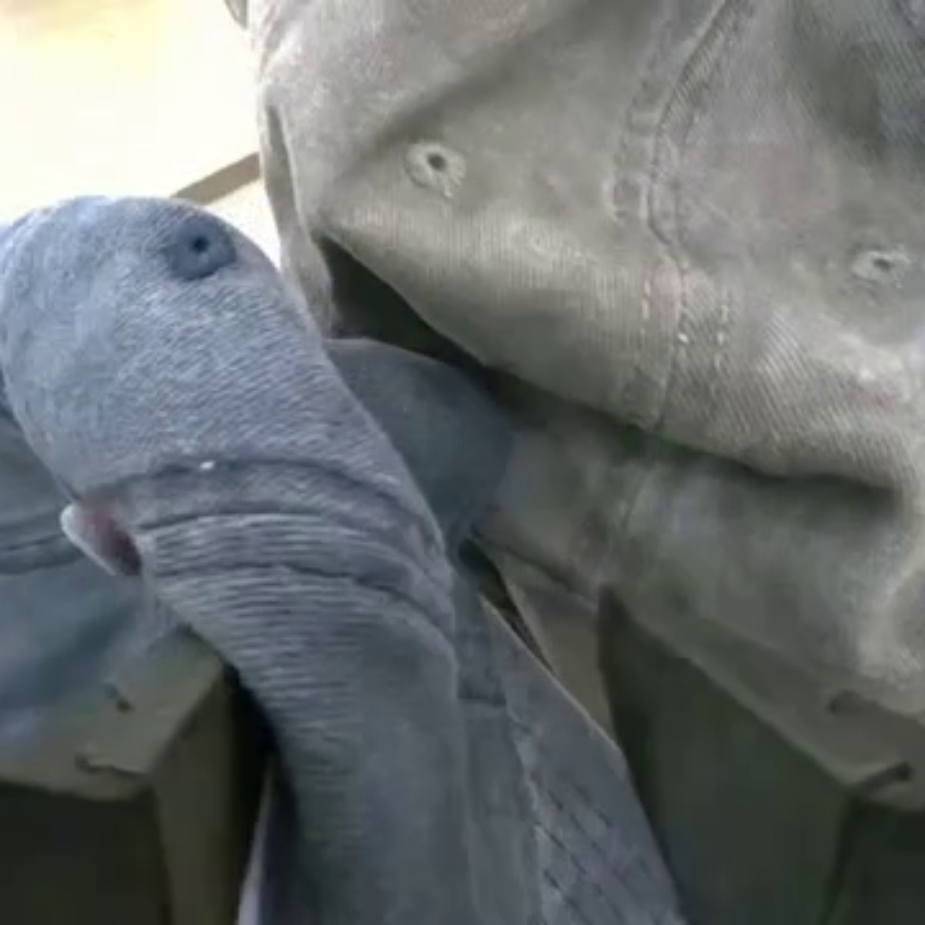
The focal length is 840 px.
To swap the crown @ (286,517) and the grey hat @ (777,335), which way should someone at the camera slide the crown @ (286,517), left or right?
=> Right
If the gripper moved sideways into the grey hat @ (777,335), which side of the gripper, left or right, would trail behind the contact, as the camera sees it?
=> Left
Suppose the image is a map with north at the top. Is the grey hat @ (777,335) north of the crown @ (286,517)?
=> Yes
